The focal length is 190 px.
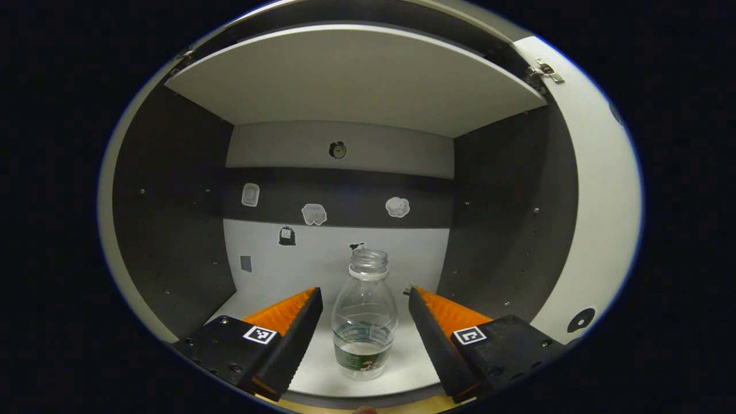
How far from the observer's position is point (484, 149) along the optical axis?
0.263 m

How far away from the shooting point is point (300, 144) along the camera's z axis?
12.40 inches

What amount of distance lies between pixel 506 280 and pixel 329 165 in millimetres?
371

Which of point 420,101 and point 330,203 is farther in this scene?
point 330,203

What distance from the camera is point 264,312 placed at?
90mm

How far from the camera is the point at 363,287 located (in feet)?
0.431

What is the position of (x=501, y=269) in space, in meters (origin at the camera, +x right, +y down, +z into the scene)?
(0.203, 0.104, 0.209)

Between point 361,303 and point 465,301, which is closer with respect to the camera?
point 361,303

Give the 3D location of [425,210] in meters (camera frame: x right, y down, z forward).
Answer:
(0.117, 0.001, 0.359)

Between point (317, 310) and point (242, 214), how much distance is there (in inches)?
11.64

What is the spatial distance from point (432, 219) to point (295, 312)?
1.066 feet

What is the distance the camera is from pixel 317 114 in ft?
0.945

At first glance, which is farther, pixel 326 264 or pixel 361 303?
pixel 326 264

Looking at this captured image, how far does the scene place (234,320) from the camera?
6.7 centimetres

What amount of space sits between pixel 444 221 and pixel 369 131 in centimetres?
26.0

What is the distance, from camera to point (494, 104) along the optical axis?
17.5cm

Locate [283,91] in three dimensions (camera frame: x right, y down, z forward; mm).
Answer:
(-120, -192, 192)

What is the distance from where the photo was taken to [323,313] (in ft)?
1.071

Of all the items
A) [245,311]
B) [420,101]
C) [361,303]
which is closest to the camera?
[361,303]

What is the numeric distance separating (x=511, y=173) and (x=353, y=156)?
0.275 meters

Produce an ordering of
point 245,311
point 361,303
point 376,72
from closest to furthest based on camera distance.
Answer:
1. point 361,303
2. point 376,72
3. point 245,311

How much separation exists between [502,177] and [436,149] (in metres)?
0.167

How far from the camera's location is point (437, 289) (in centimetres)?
38.1
